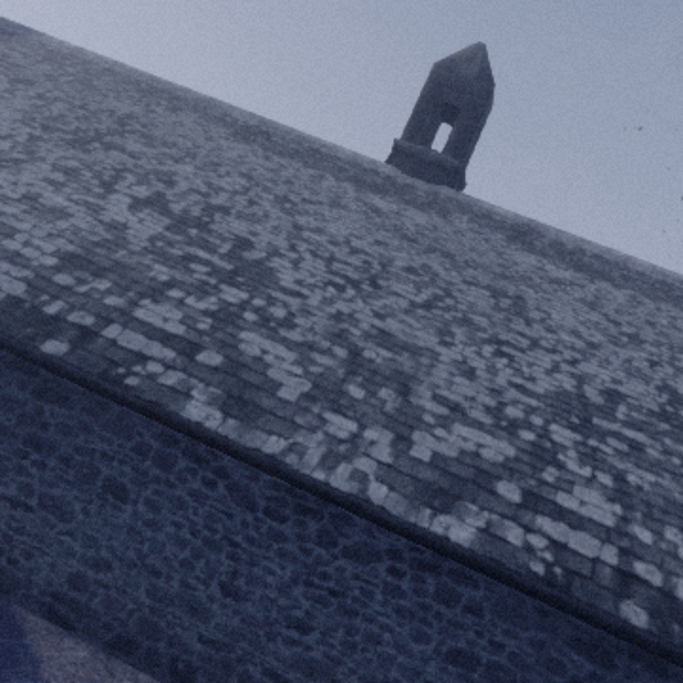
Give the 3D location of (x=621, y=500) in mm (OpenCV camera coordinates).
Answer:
(3821, 2141, 7956)

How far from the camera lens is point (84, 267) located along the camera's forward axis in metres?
9.90

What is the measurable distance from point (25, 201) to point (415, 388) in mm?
7413

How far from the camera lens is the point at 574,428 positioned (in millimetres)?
8901

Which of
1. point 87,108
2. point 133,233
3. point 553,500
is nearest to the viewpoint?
point 553,500

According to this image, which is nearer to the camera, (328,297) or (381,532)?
(381,532)

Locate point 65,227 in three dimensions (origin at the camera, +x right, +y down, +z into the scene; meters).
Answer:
(-4.49, -1.93, 10.57)

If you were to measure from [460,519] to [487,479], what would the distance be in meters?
0.77

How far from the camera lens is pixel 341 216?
12.8m

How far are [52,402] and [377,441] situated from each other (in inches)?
169

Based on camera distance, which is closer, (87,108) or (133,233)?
(133,233)

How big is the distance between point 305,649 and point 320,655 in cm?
19

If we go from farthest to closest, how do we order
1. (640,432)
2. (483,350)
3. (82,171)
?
(82,171)
(483,350)
(640,432)

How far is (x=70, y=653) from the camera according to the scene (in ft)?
25.6

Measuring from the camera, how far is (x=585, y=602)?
6804 millimetres

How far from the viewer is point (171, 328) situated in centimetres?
918

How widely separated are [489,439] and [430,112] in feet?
31.0

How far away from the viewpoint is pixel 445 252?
12485 mm

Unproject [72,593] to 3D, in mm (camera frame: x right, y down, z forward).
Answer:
(-3239, 3068, 8218)

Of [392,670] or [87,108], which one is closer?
[392,670]

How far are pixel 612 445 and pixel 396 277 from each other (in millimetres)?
4857

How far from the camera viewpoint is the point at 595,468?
833 centimetres

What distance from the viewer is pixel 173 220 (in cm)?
1137
